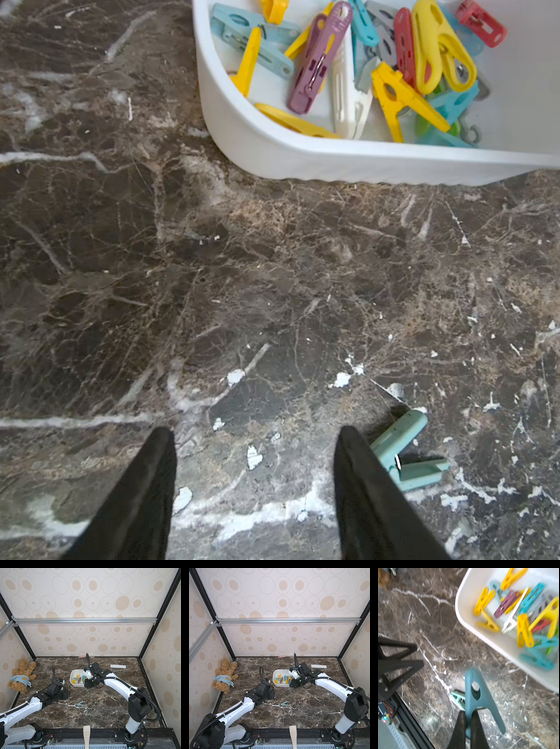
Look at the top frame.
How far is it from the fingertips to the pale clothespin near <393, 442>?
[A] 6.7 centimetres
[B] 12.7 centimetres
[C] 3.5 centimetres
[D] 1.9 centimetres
B

